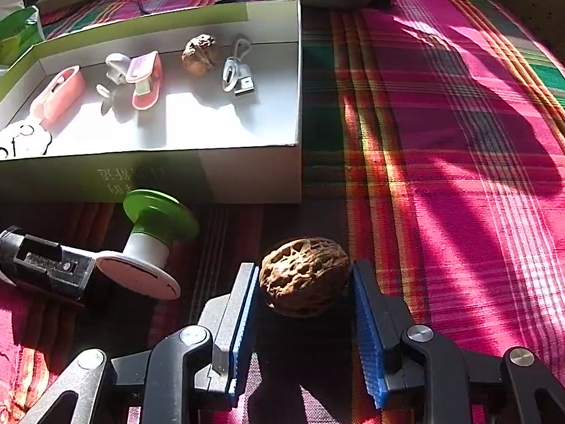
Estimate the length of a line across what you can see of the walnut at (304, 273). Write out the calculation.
Real size ≈ 2.7 cm
Edge pixels: (304, 238), (304, 317)
Apparent size = 317 − 238 = 79 px
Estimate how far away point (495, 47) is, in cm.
24.7
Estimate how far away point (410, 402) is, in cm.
6.4
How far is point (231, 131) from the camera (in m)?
0.18
